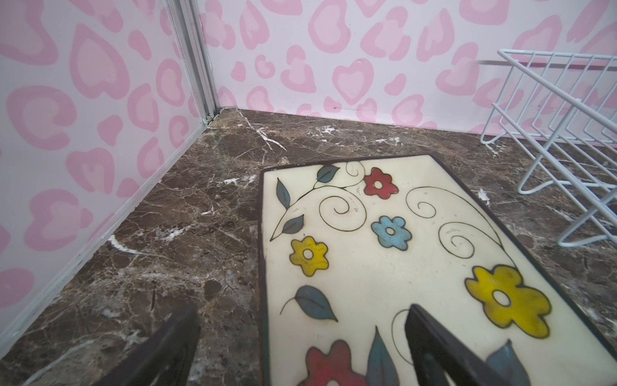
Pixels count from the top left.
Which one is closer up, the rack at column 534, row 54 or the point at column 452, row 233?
The point at column 452, row 233.

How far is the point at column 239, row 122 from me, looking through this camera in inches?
Approximately 15.7 in.

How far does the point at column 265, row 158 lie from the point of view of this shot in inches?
Approximately 12.8 in.

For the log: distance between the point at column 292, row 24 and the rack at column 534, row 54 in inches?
Approximately 14.8 in.

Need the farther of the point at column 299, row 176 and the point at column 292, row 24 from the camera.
The point at column 292, row 24.

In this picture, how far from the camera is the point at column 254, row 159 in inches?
Approximately 12.7 in.

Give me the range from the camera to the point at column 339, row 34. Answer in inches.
Approximately 14.1 in.

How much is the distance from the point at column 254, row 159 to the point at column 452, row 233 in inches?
Approximately 10.1 in.

